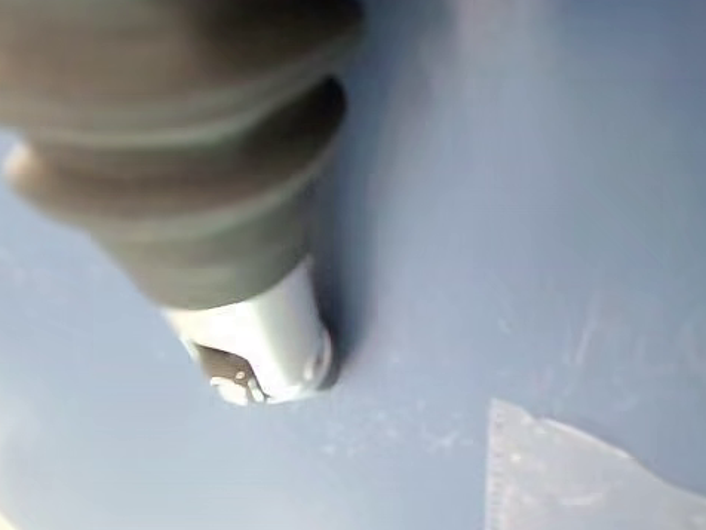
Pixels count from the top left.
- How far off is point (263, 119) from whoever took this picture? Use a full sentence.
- From the look of it, point (263, 119) is 8.7 centimetres from the camera.
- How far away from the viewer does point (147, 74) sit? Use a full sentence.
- In this image, the depth of point (147, 74) is roughly 7.3 centimetres.
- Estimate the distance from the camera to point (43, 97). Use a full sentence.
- Point (43, 97) has a depth from the camera of 7.7 centimetres.
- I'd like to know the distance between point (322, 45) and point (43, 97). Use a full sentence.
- Measured point to point, point (322, 45) and point (43, 97) are 4.7 centimetres apart.
